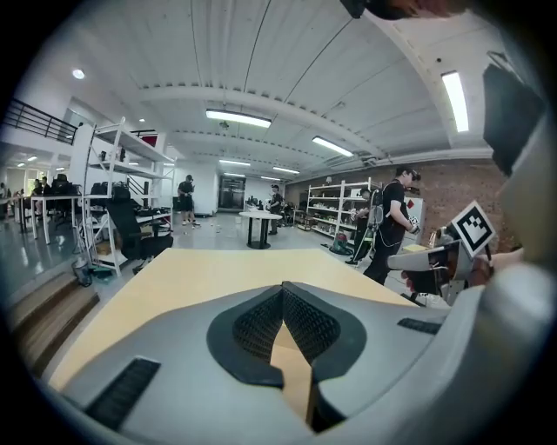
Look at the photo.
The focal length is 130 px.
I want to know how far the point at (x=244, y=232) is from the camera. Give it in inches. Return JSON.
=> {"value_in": 152}
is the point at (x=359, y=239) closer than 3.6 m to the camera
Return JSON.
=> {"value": true}
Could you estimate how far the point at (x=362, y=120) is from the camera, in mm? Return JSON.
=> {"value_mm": 1861}
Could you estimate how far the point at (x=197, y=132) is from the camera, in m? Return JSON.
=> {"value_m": 2.76}
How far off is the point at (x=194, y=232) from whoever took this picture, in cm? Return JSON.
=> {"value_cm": 316}
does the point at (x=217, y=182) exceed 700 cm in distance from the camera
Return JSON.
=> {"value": false}
